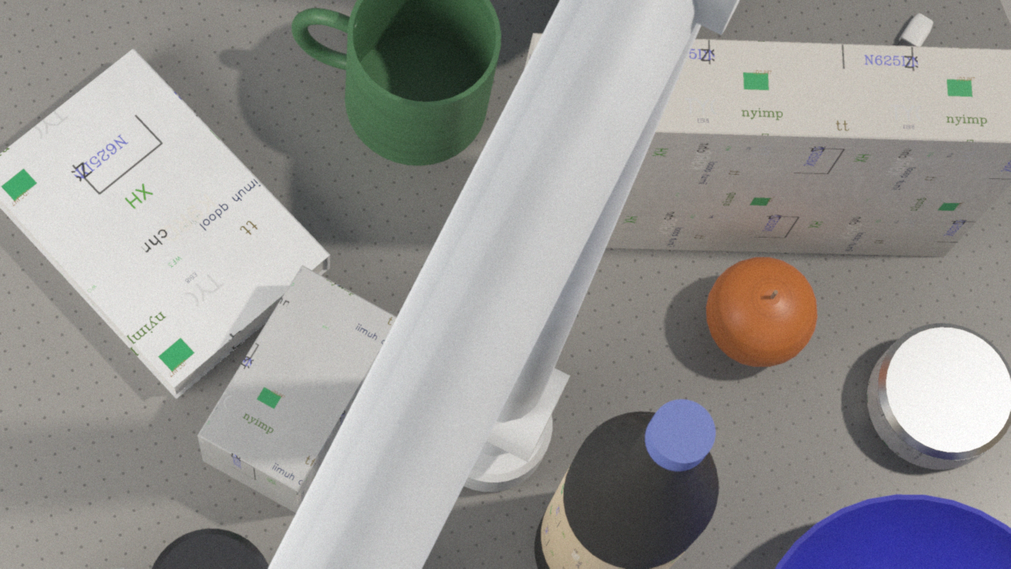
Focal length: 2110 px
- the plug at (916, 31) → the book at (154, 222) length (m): 0.50
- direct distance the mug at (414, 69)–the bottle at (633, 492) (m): 0.40
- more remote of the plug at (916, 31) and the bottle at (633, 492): plug
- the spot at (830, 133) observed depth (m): 1.13
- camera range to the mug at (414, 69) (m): 1.33
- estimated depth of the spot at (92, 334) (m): 1.26
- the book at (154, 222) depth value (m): 1.26
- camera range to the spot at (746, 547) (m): 1.26
